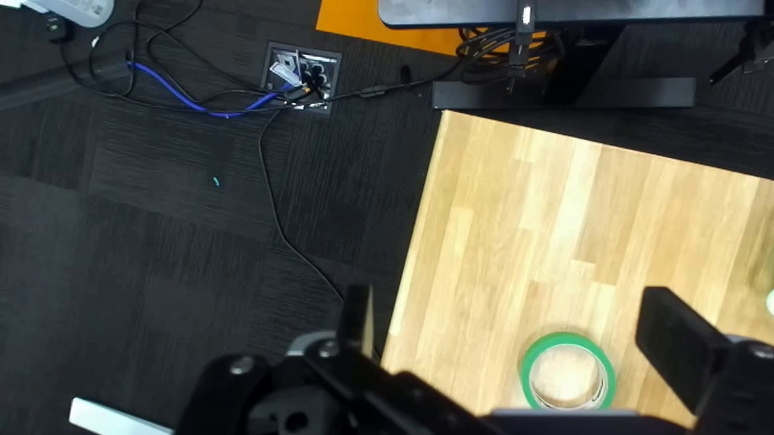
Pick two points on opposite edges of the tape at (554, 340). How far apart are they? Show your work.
Real size ≈ 10.0 cm
Opposite edges: (521, 371), (614, 371)
Size in pixels = 614 − 521 = 93 px
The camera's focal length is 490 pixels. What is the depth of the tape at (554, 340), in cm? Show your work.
Distance from the camera = focal length × real size / size in pixels = 490 × 10.0 / 93 = 52.7 cm
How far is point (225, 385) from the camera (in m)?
0.101
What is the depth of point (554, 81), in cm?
103.7
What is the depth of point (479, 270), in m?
0.579
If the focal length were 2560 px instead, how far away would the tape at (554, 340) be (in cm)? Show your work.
Distance from the camera = focal length × real size / size in pixels = 2560 × 10.0 / 93 = 275.3 cm
